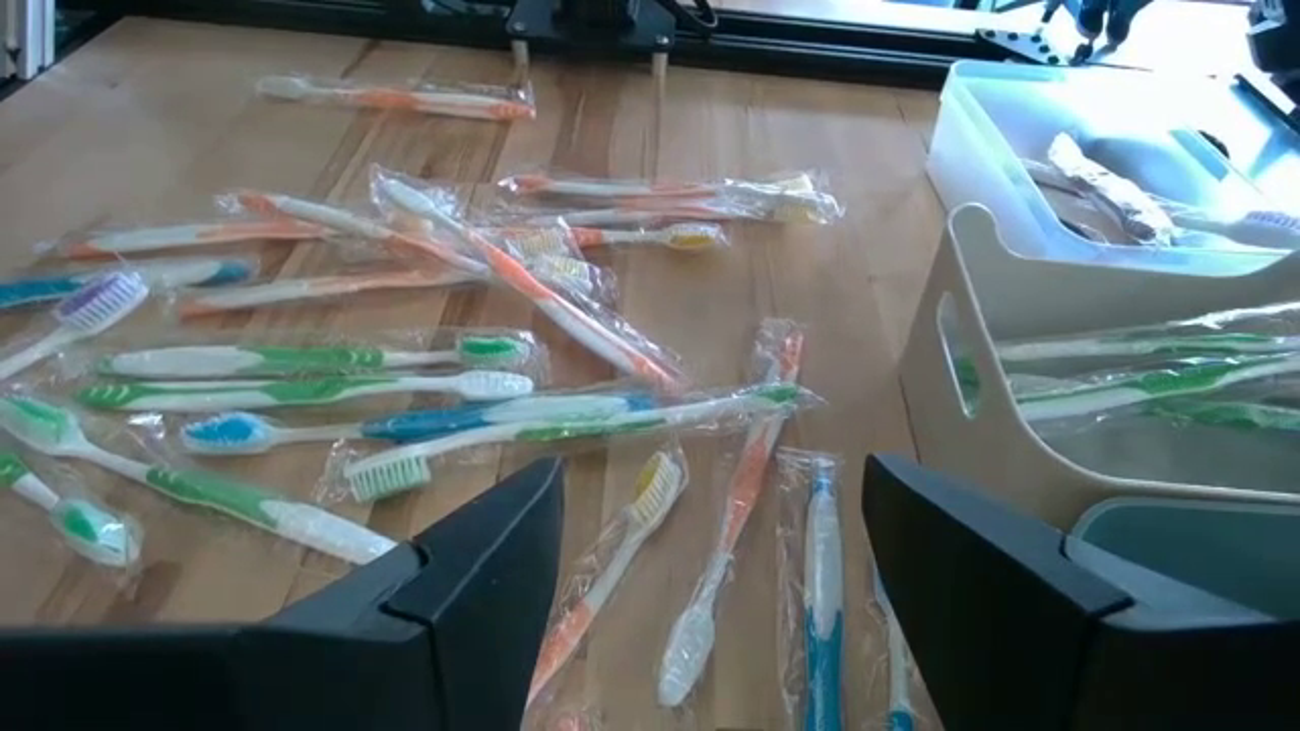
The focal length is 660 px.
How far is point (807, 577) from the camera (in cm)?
24.2
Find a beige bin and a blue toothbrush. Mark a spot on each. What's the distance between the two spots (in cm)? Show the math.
Beige bin: at (1004, 295), depth ≈ 30.7 cm
Blue toothbrush: at (232, 433), depth ≈ 25.1 cm
Gap across the image ≈ 33.0 cm
Depth gap = 30.7 − 25.1 = 5.6 cm
Distance = √(gap across the image² + depth gap²) = √(33.0² + 5.6²) = 33.5 cm
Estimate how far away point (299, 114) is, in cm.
42.7
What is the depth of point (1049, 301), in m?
0.308
